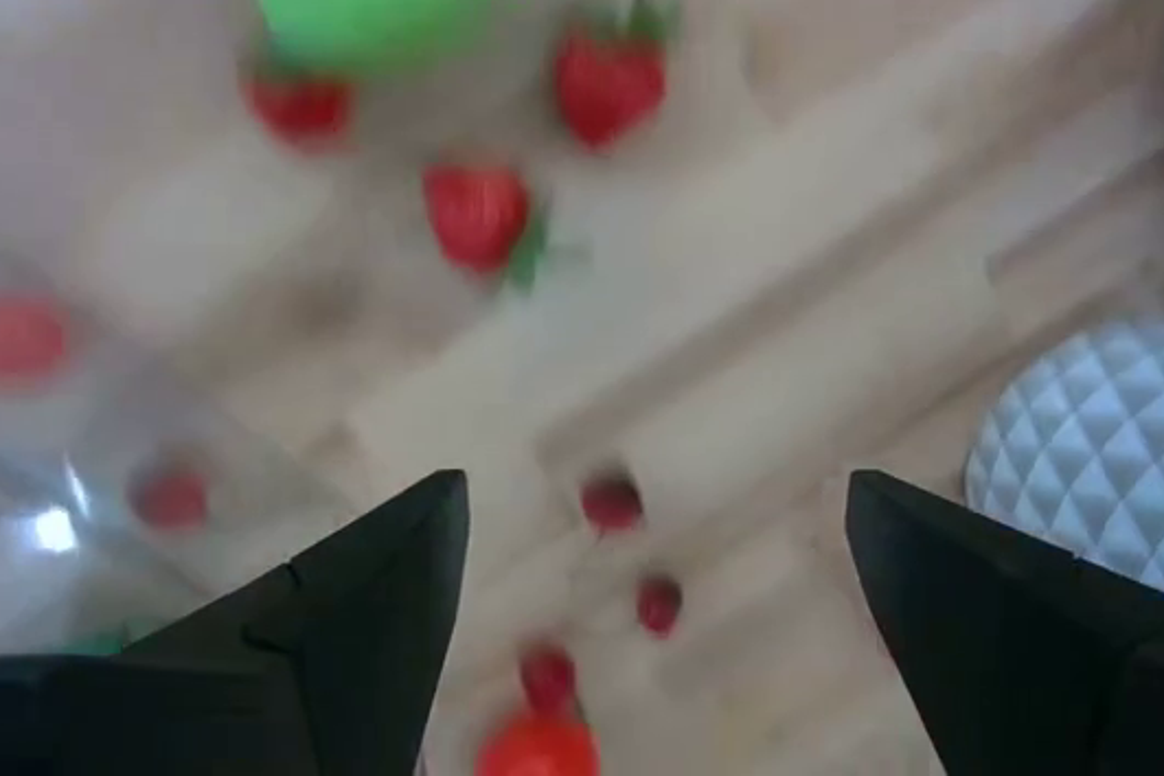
Suppose someone rolled the small strawberry seen at x=474, y=196 directly at the small red cherry seen at x=660, y=590. Would it head toward the right or left of the photo? Answer: right
If the arm picks up the small strawberry seen at x=474, y=196 and sets it down on the small red cherry seen at x=660, y=590, is its sideways motion in the image rightward? Answer: yes
Would a student be correct in claiming the camera is closer to the small red cherry seen at x=660, y=590 than to the small strawberry seen at x=474, y=196? Answer: no
If the picture were mirrored top-to-bottom, would the small red cherry seen at x=660, y=590 then sit nearer the bottom edge than the small strawberry seen at x=474, y=196? Answer: no
With y measured upward from the image's bottom edge, which of the small strawberry seen at x=474, y=196 or the small red cherry seen at x=660, y=590 comes first when sorting by y ascending? Answer: the small red cherry
